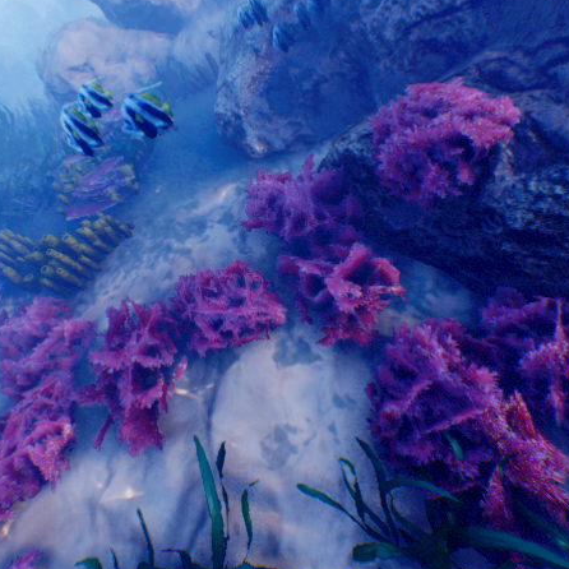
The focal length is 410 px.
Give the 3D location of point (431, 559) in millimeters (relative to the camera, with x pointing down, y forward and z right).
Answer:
(1717, 2968, 904)

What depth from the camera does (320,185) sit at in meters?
5.00

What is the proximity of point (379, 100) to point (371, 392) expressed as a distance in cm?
434

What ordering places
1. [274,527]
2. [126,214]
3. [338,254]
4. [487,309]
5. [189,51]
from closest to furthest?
1. [274,527]
2. [487,309]
3. [338,254]
4. [126,214]
5. [189,51]

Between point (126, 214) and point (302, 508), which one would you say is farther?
point (126, 214)

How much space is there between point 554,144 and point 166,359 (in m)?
4.39

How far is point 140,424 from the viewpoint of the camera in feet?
13.6

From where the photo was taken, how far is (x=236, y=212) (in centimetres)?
591

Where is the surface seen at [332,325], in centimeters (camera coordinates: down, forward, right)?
(39, 435, 46)

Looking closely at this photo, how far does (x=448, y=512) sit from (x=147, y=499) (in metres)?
2.58

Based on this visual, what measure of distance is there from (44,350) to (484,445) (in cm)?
491

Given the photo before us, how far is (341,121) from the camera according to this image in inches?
271

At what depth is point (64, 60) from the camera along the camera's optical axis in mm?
9282

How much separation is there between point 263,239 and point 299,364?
70.7 inches

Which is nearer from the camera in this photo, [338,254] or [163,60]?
[338,254]

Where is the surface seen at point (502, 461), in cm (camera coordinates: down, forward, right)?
(118, 317, 146)

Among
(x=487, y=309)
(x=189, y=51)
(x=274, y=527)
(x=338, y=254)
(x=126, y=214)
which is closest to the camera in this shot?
(x=274, y=527)

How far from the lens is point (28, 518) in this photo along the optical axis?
4.06 m

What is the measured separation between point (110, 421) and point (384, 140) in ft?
13.1

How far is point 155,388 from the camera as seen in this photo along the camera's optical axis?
428cm

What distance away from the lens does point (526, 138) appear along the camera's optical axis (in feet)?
12.7

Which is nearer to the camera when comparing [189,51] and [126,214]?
[126,214]

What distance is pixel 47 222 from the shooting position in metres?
7.69
